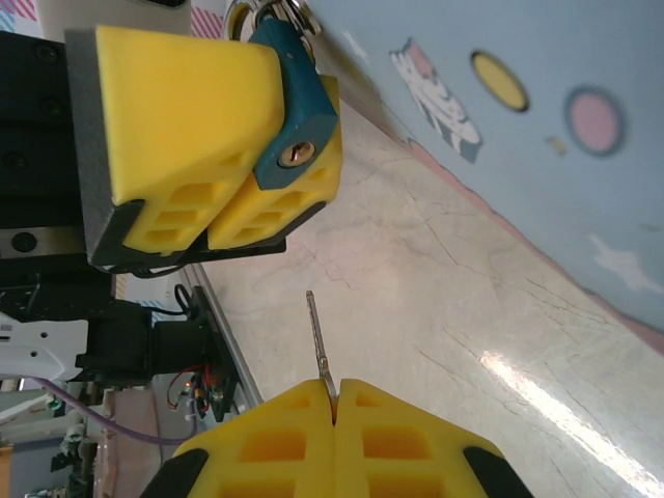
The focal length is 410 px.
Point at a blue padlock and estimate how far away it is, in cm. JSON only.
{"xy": [309, 123], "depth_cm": 7.4}
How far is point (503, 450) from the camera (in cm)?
16.3
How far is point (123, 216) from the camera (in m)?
0.084
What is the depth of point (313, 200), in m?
0.109
